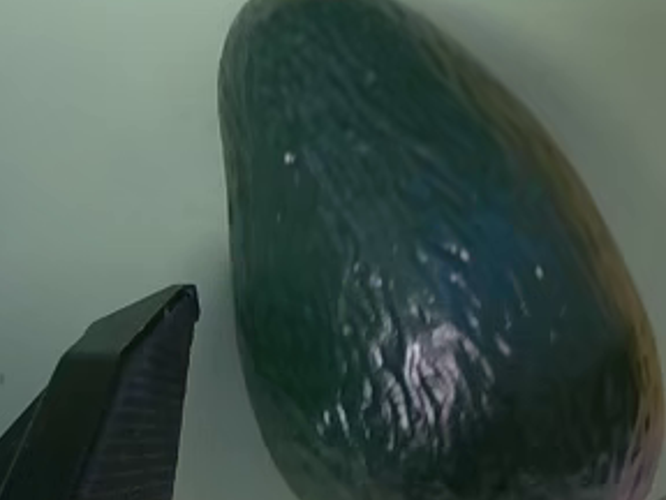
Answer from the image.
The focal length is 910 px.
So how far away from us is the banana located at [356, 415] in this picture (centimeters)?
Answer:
I can't tell, because I don't see any banana.
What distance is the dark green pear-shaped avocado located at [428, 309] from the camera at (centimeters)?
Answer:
11 centimeters.
